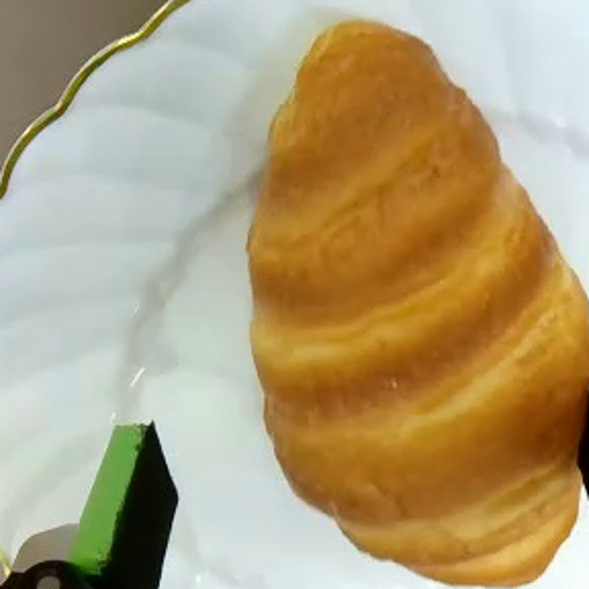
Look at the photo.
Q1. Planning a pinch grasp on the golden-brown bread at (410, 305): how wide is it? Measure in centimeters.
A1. Approximately 6.6 centimeters.

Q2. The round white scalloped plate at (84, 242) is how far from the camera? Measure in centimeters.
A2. Approximately 14.5 centimeters.

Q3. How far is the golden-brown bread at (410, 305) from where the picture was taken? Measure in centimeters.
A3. Approximately 12.8 centimeters.

